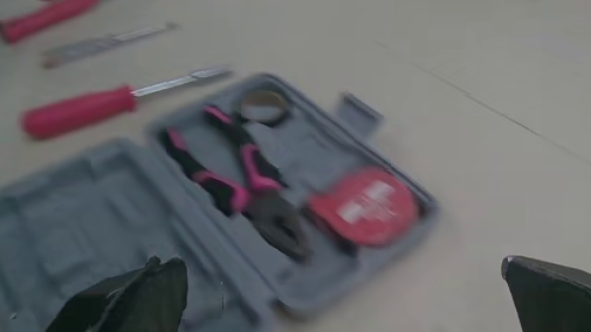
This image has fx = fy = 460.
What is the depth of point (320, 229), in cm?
28.7
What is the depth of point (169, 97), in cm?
38.4
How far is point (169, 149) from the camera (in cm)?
32.7
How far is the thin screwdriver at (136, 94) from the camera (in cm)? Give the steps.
Physical size ≈ 16.9 cm
Edges: (24, 128), (228, 67)
Apparent size = √((228 − 24)² + (128 − 67)²) = 213 px
Depth = focal length × physical size ÷ apparent size = 460 × 16.9 ÷ 213 = 36.5 cm
